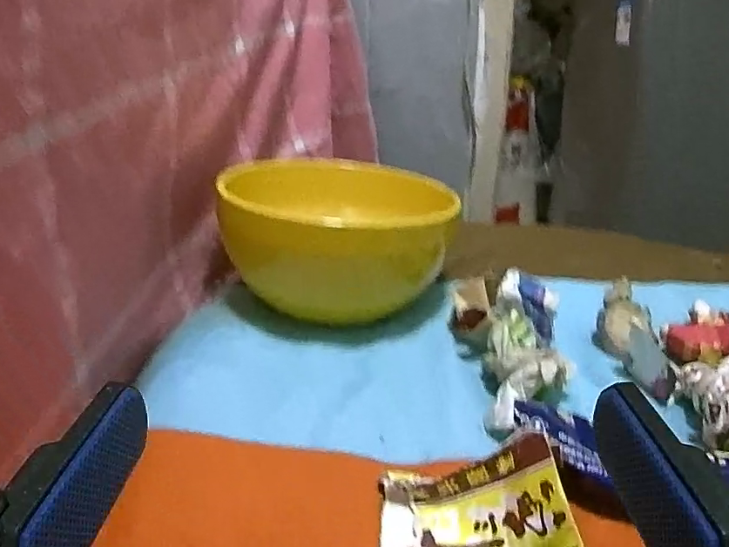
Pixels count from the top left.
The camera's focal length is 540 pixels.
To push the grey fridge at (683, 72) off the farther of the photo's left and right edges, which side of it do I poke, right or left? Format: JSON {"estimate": "right"}
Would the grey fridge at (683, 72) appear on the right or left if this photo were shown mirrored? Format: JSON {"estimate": "left"}
